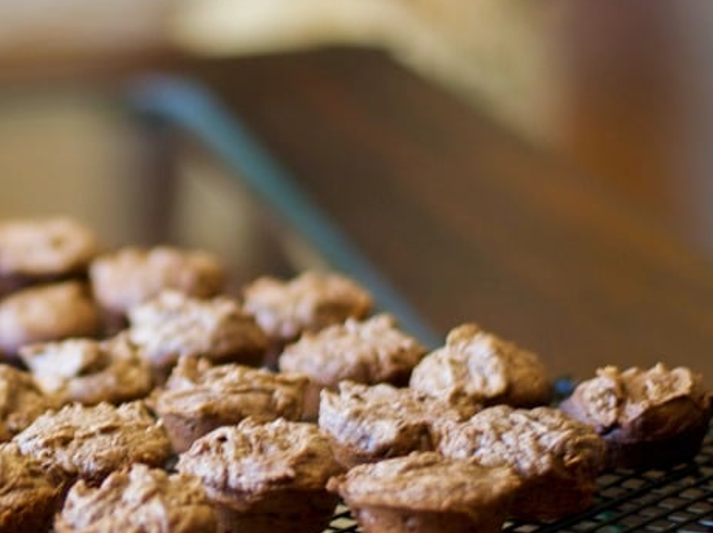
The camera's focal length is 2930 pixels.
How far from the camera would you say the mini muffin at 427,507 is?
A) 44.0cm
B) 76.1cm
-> B)
